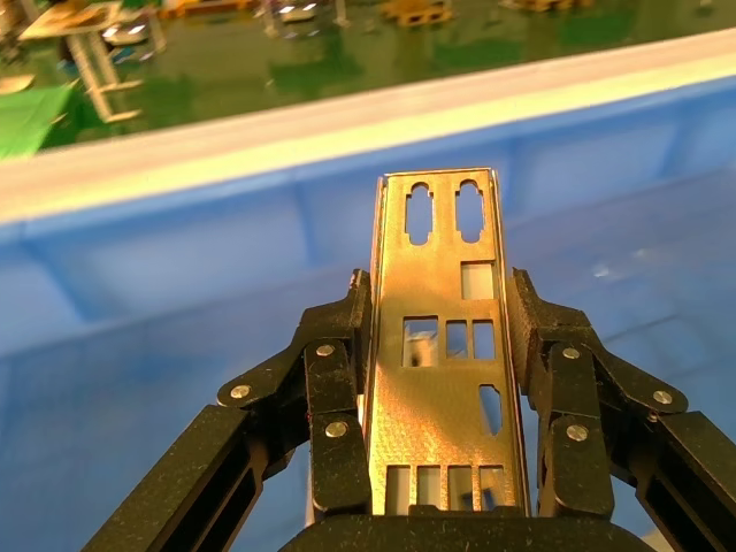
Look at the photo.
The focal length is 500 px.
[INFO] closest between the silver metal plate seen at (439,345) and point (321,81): The silver metal plate seen at (439,345).
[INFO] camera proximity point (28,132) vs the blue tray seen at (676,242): The blue tray seen at (676,242).
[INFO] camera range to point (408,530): 6.7 cm.
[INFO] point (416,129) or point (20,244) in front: Point (20,244).
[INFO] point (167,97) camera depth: 283.9 cm.
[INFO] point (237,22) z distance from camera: 362.9 cm.
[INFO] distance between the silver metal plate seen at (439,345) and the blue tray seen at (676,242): 24.7 cm.
